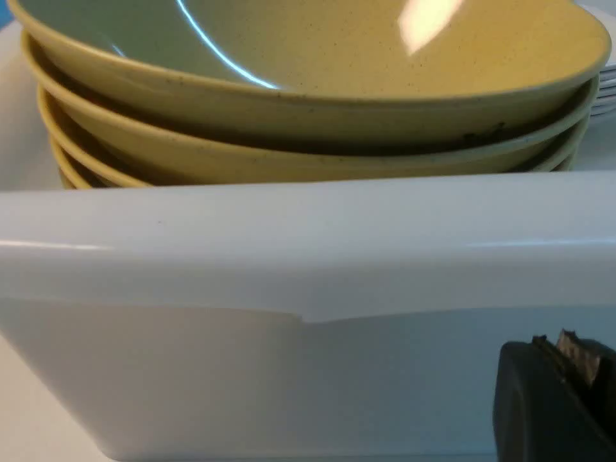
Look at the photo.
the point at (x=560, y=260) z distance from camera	0.12 m
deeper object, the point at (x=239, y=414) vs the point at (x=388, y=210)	The point at (x=239, y=414)
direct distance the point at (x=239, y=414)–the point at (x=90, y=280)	0.10 m
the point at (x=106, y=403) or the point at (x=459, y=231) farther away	The point at (x=106, y=403)
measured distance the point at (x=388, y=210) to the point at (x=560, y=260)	0.04 m
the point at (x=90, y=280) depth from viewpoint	0.13 m
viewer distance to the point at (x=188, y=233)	0.13 m
